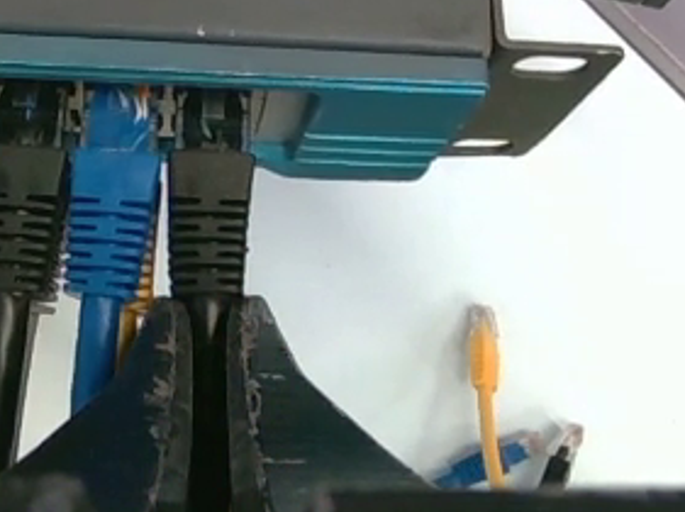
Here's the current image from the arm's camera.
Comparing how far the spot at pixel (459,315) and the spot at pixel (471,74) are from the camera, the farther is the spot at pixel (459,315).
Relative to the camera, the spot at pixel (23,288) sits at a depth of 13 centimetres.
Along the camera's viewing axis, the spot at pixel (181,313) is 13 centimetres out.
